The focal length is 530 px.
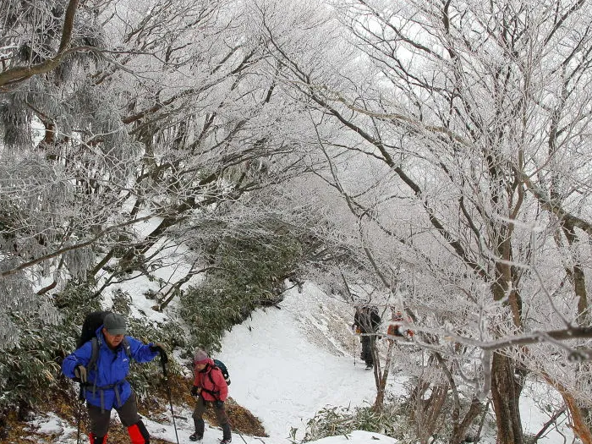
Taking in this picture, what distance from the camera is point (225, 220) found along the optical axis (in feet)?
29.7

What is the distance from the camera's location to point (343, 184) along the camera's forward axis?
10476 millimetres

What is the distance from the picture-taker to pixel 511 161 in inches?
152

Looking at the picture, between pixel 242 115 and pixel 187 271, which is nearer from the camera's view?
pixel 242 115

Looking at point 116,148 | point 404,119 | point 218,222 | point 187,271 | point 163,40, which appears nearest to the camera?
point 404,119

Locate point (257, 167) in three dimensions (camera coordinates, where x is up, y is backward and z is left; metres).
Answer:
(1.17, -11.30, 0.84)

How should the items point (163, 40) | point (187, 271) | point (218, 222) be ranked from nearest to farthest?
point (163, 40) < point (218, 222) < point (187, 271)

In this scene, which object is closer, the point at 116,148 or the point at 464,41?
the point at 464,41

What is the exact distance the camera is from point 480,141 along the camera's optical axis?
4.06 metres

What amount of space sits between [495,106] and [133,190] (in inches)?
135

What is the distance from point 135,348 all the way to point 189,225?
4.61 metres

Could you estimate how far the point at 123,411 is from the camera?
4.87 metres

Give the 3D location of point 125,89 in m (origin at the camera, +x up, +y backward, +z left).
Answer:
(1.97, -7.68, 2.53)

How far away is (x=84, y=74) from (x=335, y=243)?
564 centimetres

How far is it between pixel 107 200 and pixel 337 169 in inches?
215

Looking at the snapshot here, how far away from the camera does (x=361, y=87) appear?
735cm

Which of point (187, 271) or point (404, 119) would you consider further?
point (187, 271)

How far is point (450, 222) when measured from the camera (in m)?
4.62

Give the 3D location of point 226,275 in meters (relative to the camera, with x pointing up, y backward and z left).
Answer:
(-1.28, -12.53, 1.68)

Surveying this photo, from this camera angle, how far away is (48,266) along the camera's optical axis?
5514mm

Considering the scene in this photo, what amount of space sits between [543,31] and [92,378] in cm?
516

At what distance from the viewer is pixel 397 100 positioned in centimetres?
574

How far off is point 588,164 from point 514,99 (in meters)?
1.25
